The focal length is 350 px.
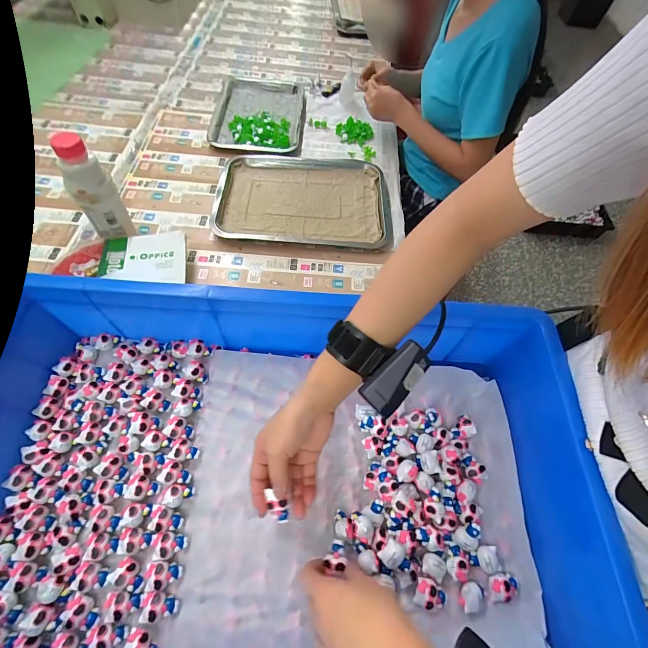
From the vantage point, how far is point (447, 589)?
37.5cm

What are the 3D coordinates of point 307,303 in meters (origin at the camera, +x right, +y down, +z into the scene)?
(-0.019, -0.024, 0.413)

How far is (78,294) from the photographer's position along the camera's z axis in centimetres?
40.7

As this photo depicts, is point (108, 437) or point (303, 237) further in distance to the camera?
point (303, 237)

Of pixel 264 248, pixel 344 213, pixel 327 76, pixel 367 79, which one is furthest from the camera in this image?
pixel 327 76

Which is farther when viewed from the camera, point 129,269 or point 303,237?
point 303,237

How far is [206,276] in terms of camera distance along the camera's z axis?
25.12 inches

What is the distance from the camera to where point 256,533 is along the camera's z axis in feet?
1.29

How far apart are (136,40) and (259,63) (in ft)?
1.37

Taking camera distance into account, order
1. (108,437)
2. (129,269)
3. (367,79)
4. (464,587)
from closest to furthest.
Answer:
(464,587) → (108,437) → (129,269) → (367,79)

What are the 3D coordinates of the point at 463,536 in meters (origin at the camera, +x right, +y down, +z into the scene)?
(0.159, 0.242, 0.393)

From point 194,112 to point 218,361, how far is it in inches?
30.83

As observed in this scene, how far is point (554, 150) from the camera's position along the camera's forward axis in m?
0.22

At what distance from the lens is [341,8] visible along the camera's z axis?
134.4 centimetres

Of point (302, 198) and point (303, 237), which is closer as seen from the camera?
point (303, 237)

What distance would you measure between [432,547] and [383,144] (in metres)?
0.90

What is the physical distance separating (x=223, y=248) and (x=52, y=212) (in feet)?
1.18

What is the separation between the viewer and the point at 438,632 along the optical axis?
356 mm

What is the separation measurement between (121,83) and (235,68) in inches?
13.08

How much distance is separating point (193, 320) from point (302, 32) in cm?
135.0

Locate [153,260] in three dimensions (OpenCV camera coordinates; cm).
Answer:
(-29.7, -11.0, 60.3)

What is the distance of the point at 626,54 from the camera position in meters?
0.18

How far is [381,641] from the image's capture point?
0.838 feet
